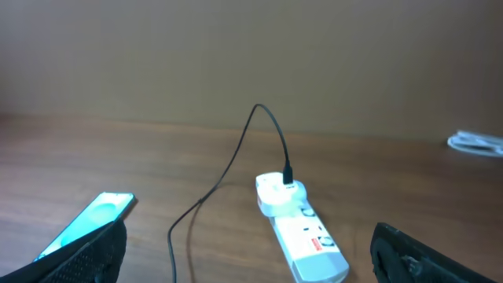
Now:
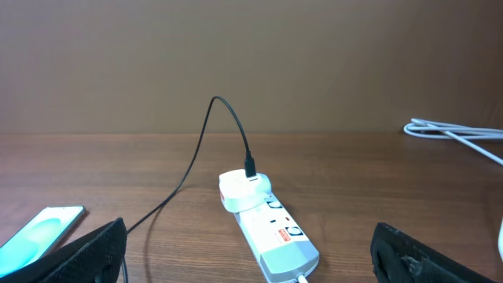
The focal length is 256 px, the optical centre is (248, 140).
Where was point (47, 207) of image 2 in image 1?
[103, 192]
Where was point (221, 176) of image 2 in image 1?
[258, 178]
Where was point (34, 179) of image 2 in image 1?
[91, 164]
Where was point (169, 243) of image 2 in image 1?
[209, 238]
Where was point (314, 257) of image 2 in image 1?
[344, 269]
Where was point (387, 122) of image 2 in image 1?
[430, 132]
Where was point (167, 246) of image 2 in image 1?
[207, 241]
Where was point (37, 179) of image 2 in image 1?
[93, 164]
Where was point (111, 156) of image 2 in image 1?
[155, 147]
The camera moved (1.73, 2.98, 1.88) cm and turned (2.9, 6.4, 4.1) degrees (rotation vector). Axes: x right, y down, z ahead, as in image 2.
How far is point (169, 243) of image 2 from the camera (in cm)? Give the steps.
In image 1: (209, 238)
Lens distortion: small
Corrected for the turn = (209, 238) rotated by (-2.9, -6.4, -4.1) degrees = (186, 259)
Parallax in x = 186 - 169 = 17 px
Pixels from centre = 186 - 248 = -62 px
Depth = (focal length * move right - pixels from centre * move ahead) / parallax = (256 * 1.73 - (-62) * 1.88) / 17 = (442.88 - (-116.56)) / 17 = 559.44 / 17 = 32.9 cm
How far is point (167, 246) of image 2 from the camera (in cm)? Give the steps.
In image 1: (207, 241)
Lens distortion: small
Corrected for the turn = (207, 241) rotated by (-2.9, -6.4, -4.1) degrees = (184, 263)
Parallax in x = 184 - 167 = 17 px
Pixels from centre = 184 - 248 = -64 px
Depth = (focal length * move right - pixels from centre * move ahead) / parallax = (256 * 1.73 - (-64) * 1.88) / 17 = (442.88 - (-120.32)) / 17 = 563.2 / 17 = 33.1 cm
